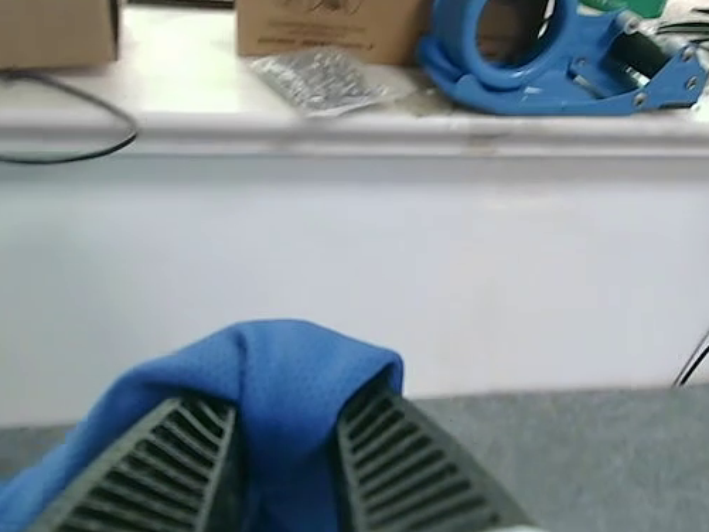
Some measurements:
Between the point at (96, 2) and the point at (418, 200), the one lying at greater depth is the point at (418, 200).
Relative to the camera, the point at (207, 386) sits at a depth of 0.113 m.
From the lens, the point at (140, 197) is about 0.388 m away.
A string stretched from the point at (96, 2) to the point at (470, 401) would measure 0.396 m.
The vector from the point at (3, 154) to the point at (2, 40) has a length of 0.063 m.
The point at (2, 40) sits 0.323 m from the camera.
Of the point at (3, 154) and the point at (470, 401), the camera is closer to the point at (3, 154).
